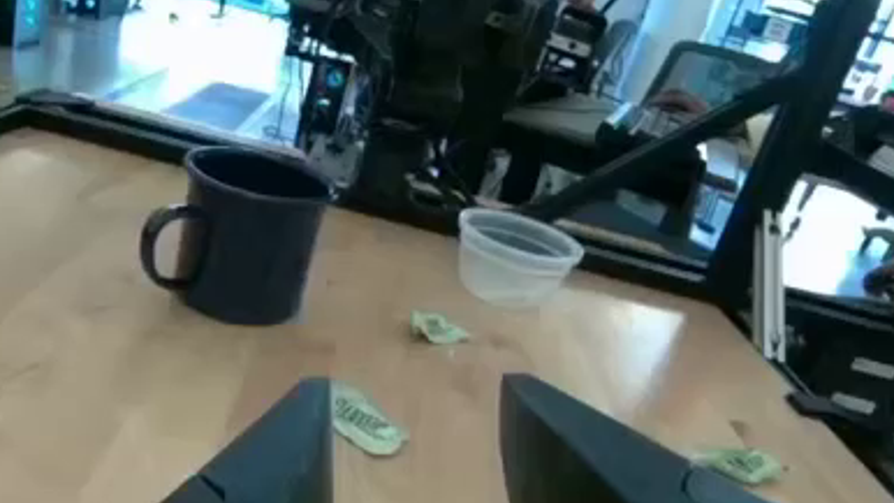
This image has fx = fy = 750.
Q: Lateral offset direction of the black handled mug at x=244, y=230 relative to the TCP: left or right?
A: Left
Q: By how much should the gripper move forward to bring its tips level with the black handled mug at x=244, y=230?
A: Approx. 35.2 cm
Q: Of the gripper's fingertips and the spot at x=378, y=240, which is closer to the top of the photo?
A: The spot at x=378, y=240
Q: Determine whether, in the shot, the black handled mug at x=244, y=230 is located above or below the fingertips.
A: Above
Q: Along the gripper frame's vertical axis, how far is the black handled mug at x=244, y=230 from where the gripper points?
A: Down by 8.3 cm
